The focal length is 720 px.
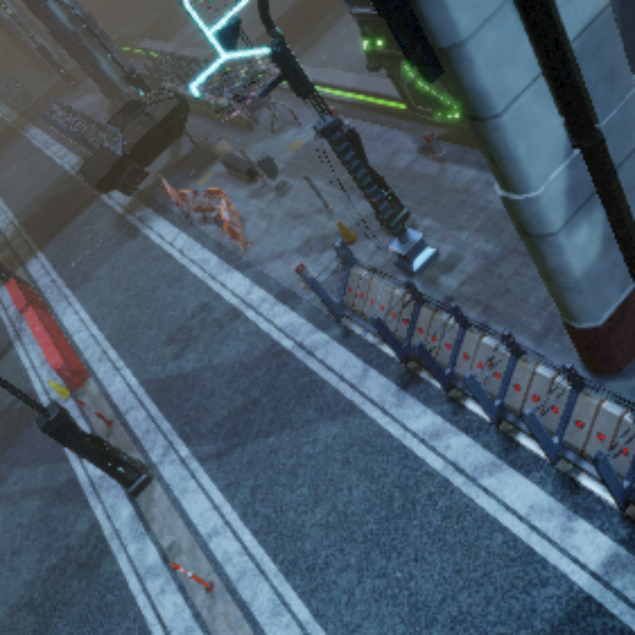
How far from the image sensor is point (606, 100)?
817 centimetres

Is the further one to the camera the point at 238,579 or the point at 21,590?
the point at 21,590

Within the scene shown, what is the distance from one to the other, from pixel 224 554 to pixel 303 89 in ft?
25.8

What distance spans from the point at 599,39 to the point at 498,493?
240 inches

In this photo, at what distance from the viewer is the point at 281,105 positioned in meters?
23.4

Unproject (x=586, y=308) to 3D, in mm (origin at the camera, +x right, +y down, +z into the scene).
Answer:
(3605, -121, 9316)

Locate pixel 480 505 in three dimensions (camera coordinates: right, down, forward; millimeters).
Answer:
(2376, 2697, 10180)

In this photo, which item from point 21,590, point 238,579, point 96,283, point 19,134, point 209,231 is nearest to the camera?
point 238,579

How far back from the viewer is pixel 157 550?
13411 millimetres

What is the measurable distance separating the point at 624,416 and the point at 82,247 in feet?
65.0

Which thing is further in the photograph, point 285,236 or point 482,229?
point 285,236

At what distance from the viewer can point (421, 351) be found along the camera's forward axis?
11143mm

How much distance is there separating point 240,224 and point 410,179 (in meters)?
4.93

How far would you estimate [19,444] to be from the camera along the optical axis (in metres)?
18.6

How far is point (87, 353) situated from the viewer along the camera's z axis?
19.7 meters

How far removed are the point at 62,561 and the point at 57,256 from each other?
1316 centimetres

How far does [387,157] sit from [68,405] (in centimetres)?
996

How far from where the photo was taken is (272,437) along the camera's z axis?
44.5 feet

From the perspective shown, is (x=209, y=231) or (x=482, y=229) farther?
(x=209, y=231)

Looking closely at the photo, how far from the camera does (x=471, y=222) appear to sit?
14354 millimetres

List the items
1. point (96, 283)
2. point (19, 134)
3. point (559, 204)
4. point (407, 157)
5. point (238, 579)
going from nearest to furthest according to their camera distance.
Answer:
1. point (559, 204)
2. point (238, 579)
3. point (407, 157)
4. point (96, 283)
5. point (19, 134)

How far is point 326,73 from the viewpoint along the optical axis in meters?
24.0

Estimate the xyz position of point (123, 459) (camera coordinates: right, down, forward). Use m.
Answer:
(-3.64, 2.73, 14.21)
